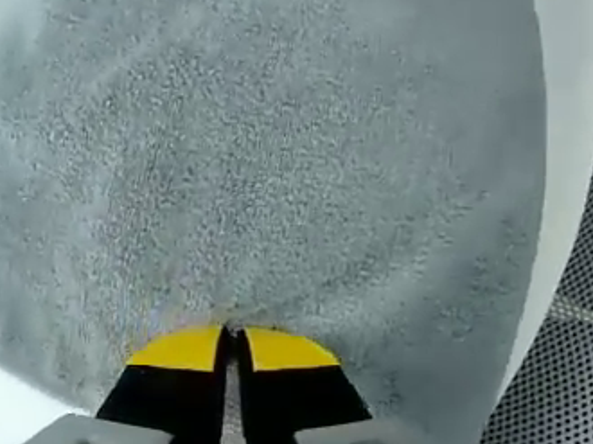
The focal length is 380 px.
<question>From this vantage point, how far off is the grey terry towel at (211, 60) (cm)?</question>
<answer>13.0 cm.</answer>
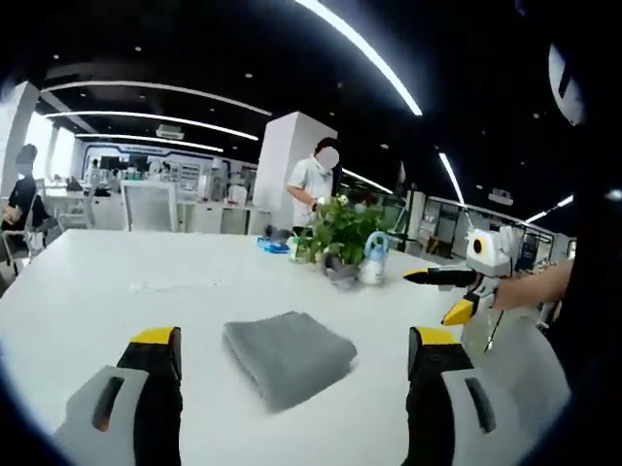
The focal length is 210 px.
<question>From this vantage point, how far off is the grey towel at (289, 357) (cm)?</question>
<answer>31.7 cm.</answer>
